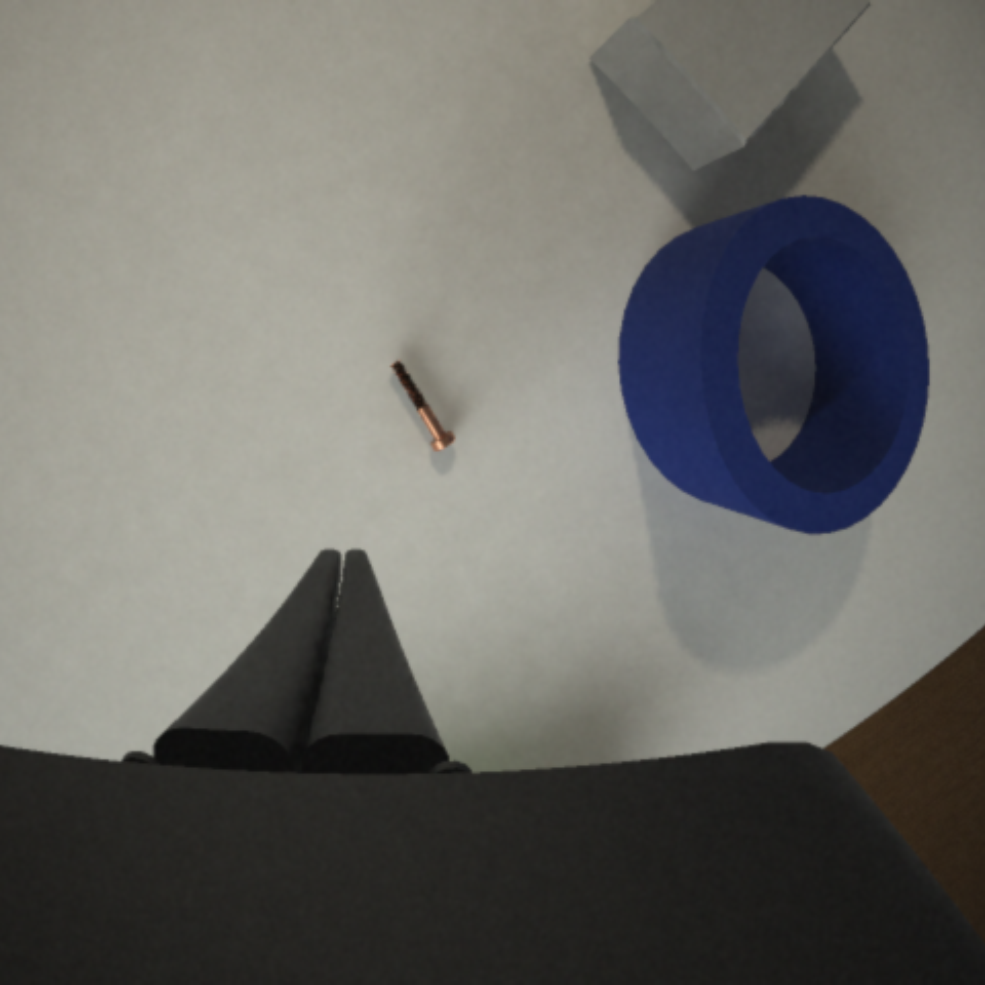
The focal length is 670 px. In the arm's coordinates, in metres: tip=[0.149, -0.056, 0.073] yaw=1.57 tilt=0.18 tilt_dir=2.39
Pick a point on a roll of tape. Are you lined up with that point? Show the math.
Roll of tape: at (850, 364)
Where the gripper would land: (336, 531)
Error right in the picture ≈ 0.178 m
Error up in the picture ≈ 0.057 m
Picture right, in the arm's axes = (cos(yaw), sin(yaw)) = (cos(1.57), sin(1.57)) = (0.001, 1.000)
Picture up, in the arm's axes = (-sin(yaw), cos(yaw)) = (-1.000, 0.001)
Move = error right × picture right + error up × picture up = 0.178 × (0.001, 1.000) + 0.057 × (-1.000, 0.001) = (-0.057, 0.178) m
Target = tip + move = (0.149, -0.056) + (-0.057, 0.178) = (0.092, 0.122) m
Distance to move = √((-0.057)² + 0.178²) = 0.187 m
Lined up (within 0.02 m)? 0.187 ≥ 0.02, so no
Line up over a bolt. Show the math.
Bolt: at (423, 409)
Where the gripper would land: (336, 531)
Error right in the picture ≈ 0.025 m
Error up in the picture ≈ 0.037 m
Picture right, in the arm's axes = (cos(yaw), sin(yaw)) = (cos(1.57), sin(1.57)) = (0.001, 1.000)
Picture up, in the arm's axes = (-sin(yaw), cos(yaw)) = (-1.000, 0.001)
Move = error right × picture right + error up × picture up = 0.025 × (0.001, 1.000) + 0.037 × (-1.000, 0.001) = (-0.037, 0.025) m
Target = tip + move = (0.149, -0.056) + (-0.037, 0.025) = (0.112, -0.031) m
Distance to move = √((-0.037)² + 0.025²) = 0.045 m
Lined up before the move (within 0.02 m)? 0.045 ≥ 0.02, so no
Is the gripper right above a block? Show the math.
Block: at (719, 64)
Where the gripper would land: (336, 531)
Error right in the picture ≈ 0.114 m
Error up in the picture ≈ 0.148 m
Picture right, in the arm's axes = (cos(yaw), sin(yaw)) = (cos(1.57), sin(1.57)) = (0.001, 1.000)
Picture up, in the arm's axes = (-sin(yaw), cos(yaw)) = (-1.000, 0.001)
Move = error right × picture right + error up × picture up = 0.114 × (0.001, 1.000) + 0.148 × (-1.000, 0.001) = (-0.148, 0.114) m
Target = tip + move = (0.149, -0.056) + (-0.148, 0.114) = (0.001, 0.058) m
Distance to move = √((-0.148)² + 0.114²) = 0.187 m
Lined up (within 0.02 m)? 0.187 ≥ 0.02, so no
